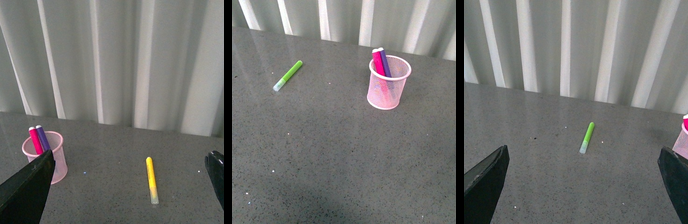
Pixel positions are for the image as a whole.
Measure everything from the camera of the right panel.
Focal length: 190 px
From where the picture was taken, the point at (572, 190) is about 38.7 centimetres away.
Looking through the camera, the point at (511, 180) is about 39.5 centimetres away.
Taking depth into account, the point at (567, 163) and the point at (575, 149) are 5.6 centimetres apart.
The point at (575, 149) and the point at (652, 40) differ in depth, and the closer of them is the point at (575, 149).
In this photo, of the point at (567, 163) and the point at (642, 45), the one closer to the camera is the point at (567, 163).
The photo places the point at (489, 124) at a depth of 56.0 centimetres.
